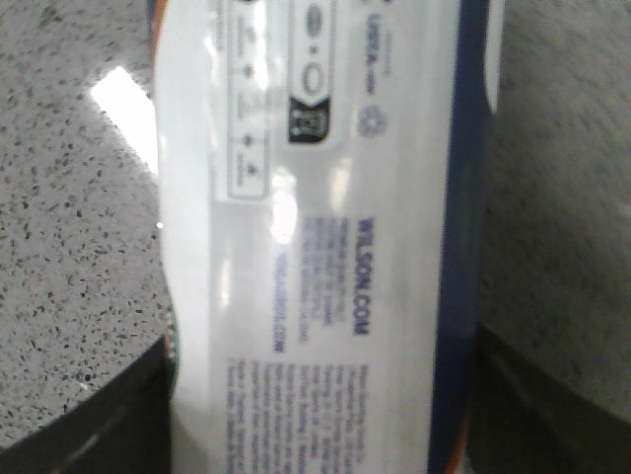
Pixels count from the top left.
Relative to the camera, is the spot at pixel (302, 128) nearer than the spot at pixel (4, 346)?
Yes.
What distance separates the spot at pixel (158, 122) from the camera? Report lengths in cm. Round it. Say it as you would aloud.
Seven centimetres.
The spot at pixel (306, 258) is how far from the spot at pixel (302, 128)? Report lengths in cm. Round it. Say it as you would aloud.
Two centimetres.
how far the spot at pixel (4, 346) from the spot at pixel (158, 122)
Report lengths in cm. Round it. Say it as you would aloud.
Fifteen centimetres.
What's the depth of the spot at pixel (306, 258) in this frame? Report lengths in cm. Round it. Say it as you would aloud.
Seven centimetres.
